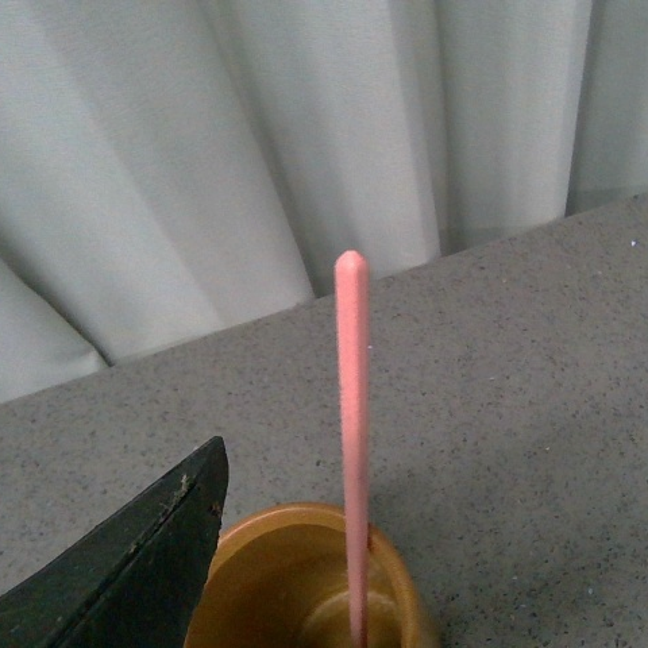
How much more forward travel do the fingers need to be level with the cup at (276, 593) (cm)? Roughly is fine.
6 cm
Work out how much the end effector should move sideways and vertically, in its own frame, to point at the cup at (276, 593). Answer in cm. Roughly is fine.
5 cm to the left and 13 cm down
